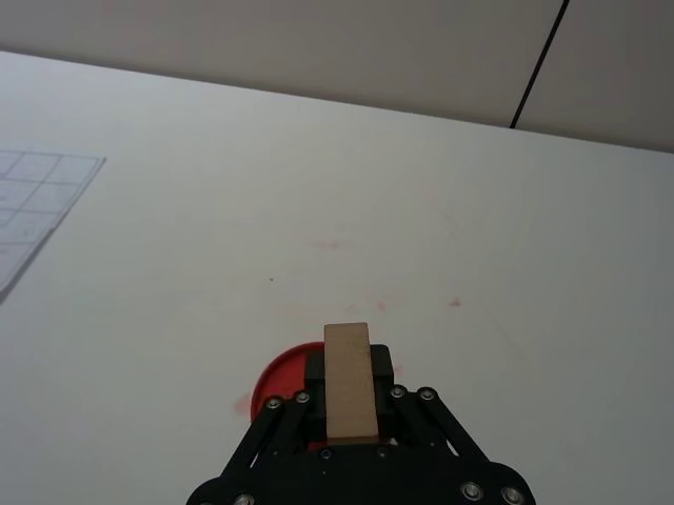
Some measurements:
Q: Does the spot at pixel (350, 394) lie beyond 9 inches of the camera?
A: No
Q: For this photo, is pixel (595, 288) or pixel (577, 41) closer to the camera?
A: Pixel (595, 288)
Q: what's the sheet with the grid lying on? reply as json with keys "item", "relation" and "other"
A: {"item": "sheet with grid", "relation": "on", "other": "white table"}
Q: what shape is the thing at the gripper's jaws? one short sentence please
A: it's a long, narrow rectangle.
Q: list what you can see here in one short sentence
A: there's a black gripper, a tan block, a red round object, a sheet with a grid and a white table with a few reddish marks.
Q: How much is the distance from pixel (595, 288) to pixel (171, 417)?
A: 10.9 inches
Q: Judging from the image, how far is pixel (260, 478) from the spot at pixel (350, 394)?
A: 1.9 inches
